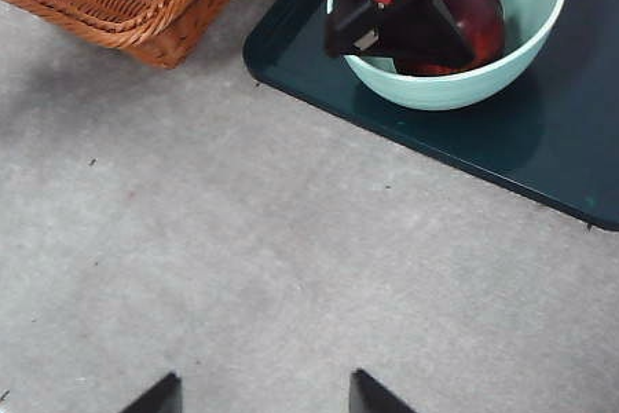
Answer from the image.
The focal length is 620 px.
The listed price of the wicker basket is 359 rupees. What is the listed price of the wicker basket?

The listed price of the wicker basket is 359 rupees.

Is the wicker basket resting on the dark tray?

No, the wicker basket is not resting on the dark tray.

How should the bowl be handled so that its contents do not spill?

Keep it level and upright.

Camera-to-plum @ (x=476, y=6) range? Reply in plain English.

Estimated at 31.4cm.

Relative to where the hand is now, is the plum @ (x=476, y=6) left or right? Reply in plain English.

I'm going with right.

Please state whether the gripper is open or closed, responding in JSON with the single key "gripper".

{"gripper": "open"}

